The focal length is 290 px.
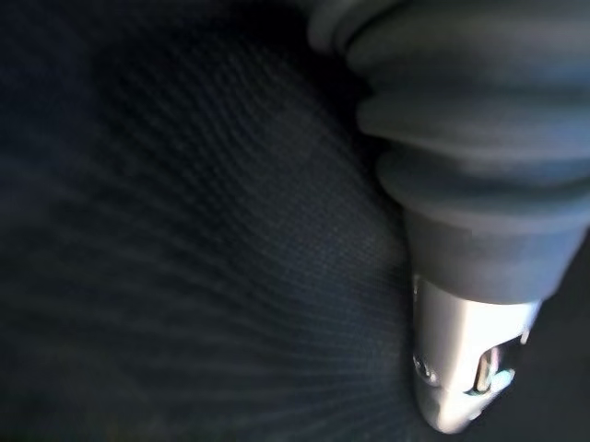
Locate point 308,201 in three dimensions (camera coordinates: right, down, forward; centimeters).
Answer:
(0.2, -0.8, 6.6)

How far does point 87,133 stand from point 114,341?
0.05 metres

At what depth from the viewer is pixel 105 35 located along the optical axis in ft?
0.18

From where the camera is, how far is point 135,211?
6.7 cm

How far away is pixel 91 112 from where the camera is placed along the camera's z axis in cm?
6.7

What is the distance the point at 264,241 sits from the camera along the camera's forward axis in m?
0.07

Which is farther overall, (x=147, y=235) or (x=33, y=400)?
(x=147, y=235)

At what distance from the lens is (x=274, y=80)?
0.192 ft

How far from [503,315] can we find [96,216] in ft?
0.29

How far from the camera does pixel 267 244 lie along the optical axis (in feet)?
0.24

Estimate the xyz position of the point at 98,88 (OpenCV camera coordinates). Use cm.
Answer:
(-4.7, -3.4, 6.7)

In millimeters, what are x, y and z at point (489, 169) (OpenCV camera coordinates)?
(40, -14, 61)

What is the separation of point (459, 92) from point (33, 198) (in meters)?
0.09

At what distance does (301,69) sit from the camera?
6.3cm

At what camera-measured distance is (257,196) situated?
0.233 ft

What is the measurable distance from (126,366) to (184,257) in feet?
0.09

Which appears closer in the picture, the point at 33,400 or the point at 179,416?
the point at 33,400

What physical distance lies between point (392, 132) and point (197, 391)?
83 mm

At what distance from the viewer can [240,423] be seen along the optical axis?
8.1cm

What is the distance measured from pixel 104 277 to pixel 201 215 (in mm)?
24
